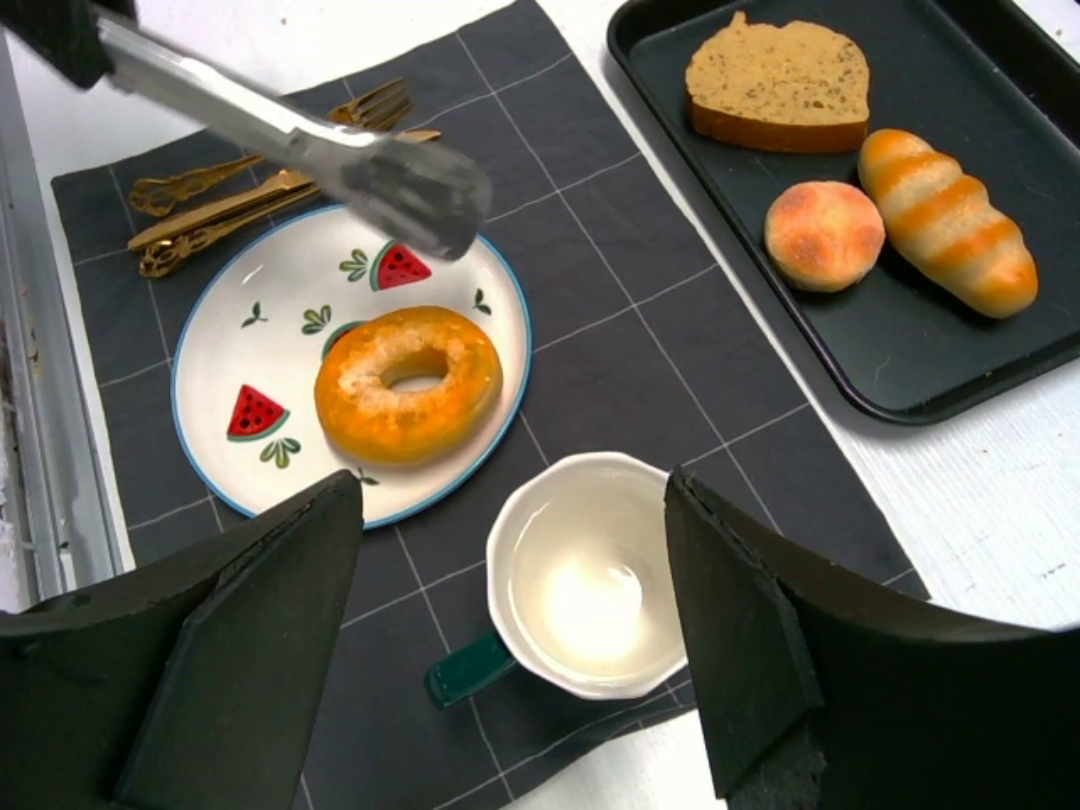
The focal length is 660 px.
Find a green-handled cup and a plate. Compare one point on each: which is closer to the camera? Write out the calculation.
Green-handled cup: at (589, 574), depth ≈ 32.4 cm
Plate: at (255, 340), depth ≈ 39.3 cm
Comparison: 32.4 < 39.3
Answer: green-handled cup
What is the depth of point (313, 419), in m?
0.373
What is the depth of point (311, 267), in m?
0.408
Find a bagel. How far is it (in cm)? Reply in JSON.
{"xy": [407, 383], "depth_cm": 35.3}
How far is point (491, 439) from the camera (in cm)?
35.1
